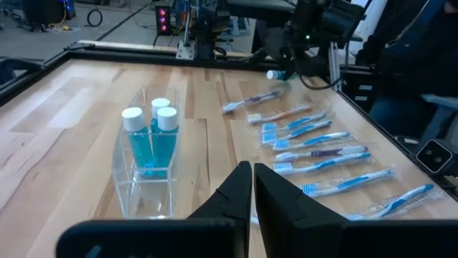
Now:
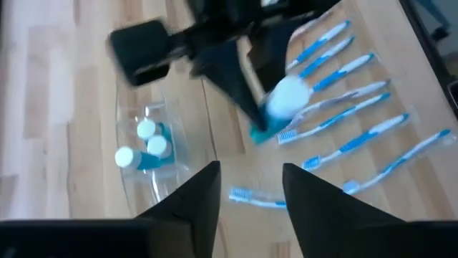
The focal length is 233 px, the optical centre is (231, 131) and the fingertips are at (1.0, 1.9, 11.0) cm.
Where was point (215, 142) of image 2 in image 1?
[210, 163]
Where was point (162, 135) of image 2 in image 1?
[173, 108]
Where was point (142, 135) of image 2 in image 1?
[154, 105]
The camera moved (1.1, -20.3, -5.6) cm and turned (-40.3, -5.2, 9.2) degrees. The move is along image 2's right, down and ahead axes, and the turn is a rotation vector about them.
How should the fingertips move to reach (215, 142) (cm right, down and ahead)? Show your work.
Match in image 1: (210, 163)
Lens distortion: small
With the camera's turn undone = (210, 163) rotated by (40.3, 5.2, -9.2) degrees = (221, -14)
Parallax in y = -14 - 142 = -156 px
Pixels from centre = -14 - 131 = -145 px
Depth = (focal length × move down - pixels from centre × move ahead) / parallax = (233 × (-20.3) - (-145) × (-5.6)) / (-156) = (-4729.9 - 812) / (-156) = -5541.9 / (-156) = 35.5 cm
Right of the camera ≈ -2.3 cm
Down from the camera ≈ 1.6 cm
From the fingertips = (right, down, depth) - fingertips = (-2.3, 1.6, 35.5) - (1.0, 1.9, 11.0) = (-3.3, -0.3, 24.5) cm
Would the fingertips close on that exact spot? no
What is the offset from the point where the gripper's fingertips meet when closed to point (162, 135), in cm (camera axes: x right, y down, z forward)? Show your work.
Match in image 1: (173, 108)
Lens distortion: small
With the camera's turn undone = (173, 108) rotated by (40.3, 5.2, -9.2) degrees = (157, -91)
Parallax in y = -91 - 135 = -226 px
Pixels from centre = -91 - 131 = -222 px
Depth = (focal length × move down - pixels from centre × move ahead) / parallax = (233 × (-20.3) - (-222) × (-5.6)) / (-226) = (-4729.9 - 1243.2) / (-226) = -5973.1 / (-226) = 26.4 cm
Right of the camera = (x - centre x) × depth / focal length = (162 - 231) × 26.4 / 233 = -7.8 cm
Down from the camera = (y - centre y) × depth / focal length = (135 - 131) × 26.4 / 233 = 0.5 cm
From the fingertips = (right, down, depth) - fingertips = (-7.8, 0.5, 26.4) - (1.0, 1.9, 11.0) = (-8.8, -1.4, 15.4) cm
Would the fingertips close on that exact spot? no
